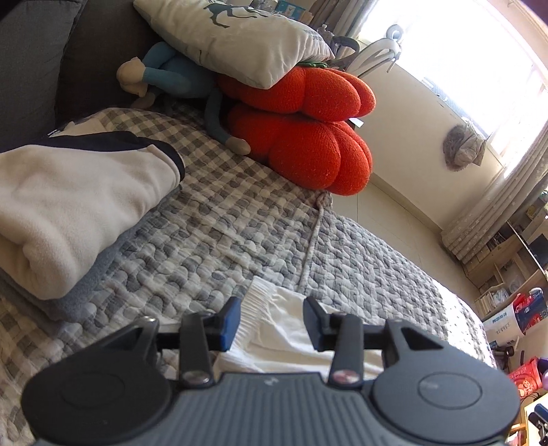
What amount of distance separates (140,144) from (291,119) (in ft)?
1.049

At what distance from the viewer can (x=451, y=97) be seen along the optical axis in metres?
1.589

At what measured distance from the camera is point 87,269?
0.472 ft

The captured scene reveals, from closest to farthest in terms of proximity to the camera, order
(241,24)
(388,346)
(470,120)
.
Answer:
(388,346) < (241,24) < (470,120)

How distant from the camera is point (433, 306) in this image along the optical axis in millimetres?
438

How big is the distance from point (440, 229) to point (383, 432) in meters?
2.770

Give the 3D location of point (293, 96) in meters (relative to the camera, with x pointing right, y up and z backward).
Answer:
(0.043, 0.272, -0.427)

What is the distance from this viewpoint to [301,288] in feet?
1.023

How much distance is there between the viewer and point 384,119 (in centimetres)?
189.9

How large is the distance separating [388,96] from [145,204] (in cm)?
227.7

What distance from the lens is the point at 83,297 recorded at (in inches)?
6.27

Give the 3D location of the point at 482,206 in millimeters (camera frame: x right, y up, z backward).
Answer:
(1943, 316, -1736)

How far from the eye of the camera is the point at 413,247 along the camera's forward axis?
1720 millimetres

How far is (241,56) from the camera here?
351mm

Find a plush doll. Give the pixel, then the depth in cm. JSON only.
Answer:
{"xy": [164, 75], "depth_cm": 37.0}

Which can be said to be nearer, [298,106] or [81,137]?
[81,137]

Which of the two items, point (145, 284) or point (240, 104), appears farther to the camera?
point (240, 104)

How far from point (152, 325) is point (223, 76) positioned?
55.6cm

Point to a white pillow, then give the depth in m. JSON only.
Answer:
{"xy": [239, 41], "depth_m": 0.345}
